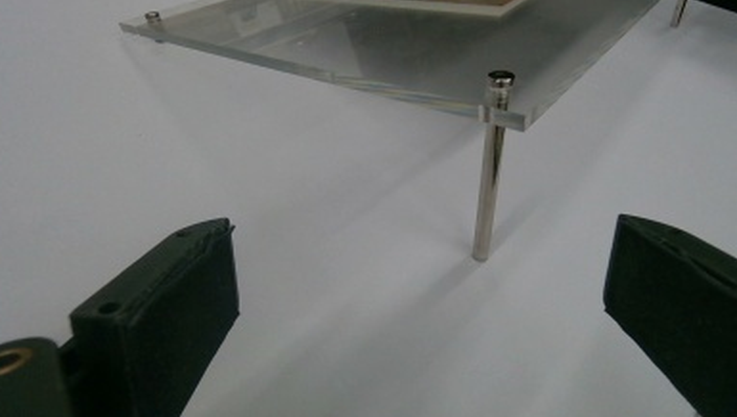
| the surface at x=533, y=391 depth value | 4.9 in |
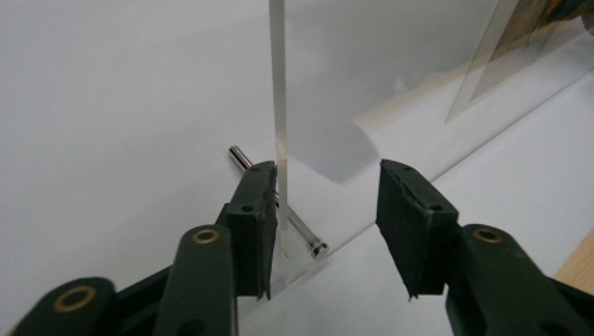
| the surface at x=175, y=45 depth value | 7.5 in |
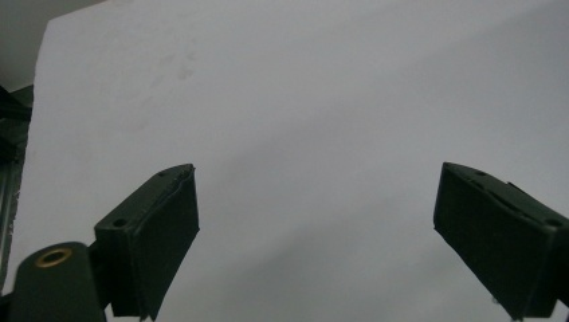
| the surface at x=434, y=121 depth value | 6.5 in |
